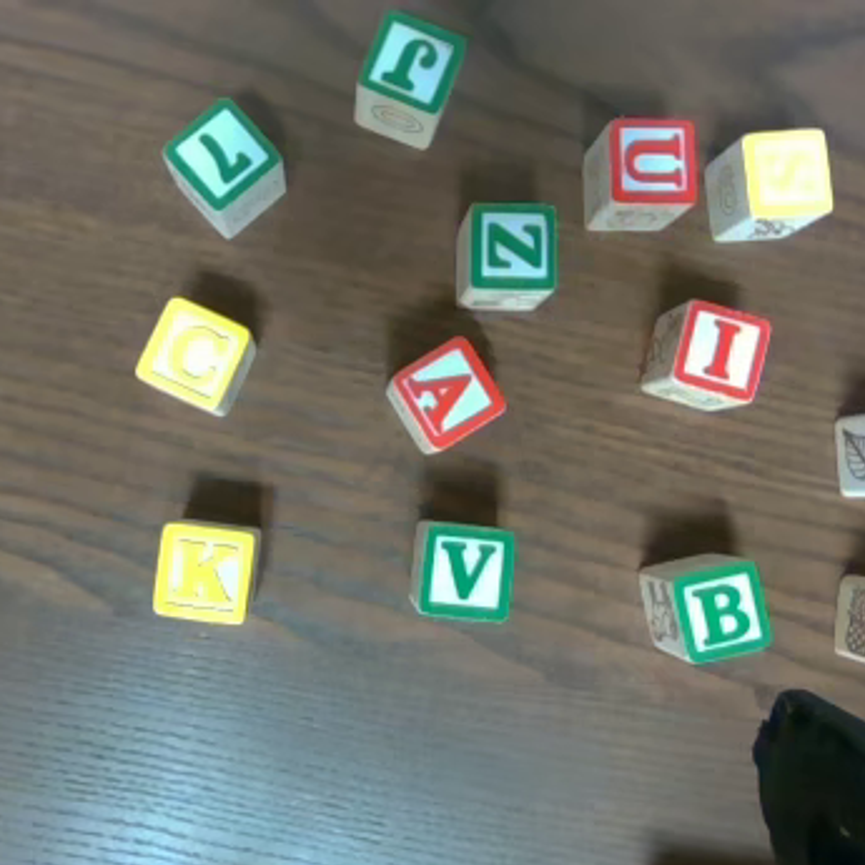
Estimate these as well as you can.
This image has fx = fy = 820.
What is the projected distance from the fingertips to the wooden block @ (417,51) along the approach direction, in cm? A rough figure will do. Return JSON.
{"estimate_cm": 24}
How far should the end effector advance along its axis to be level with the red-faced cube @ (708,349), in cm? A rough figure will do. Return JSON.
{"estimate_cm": 19}
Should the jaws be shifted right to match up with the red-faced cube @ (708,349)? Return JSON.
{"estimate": true}
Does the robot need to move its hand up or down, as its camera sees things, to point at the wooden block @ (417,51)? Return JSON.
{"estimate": "up"}
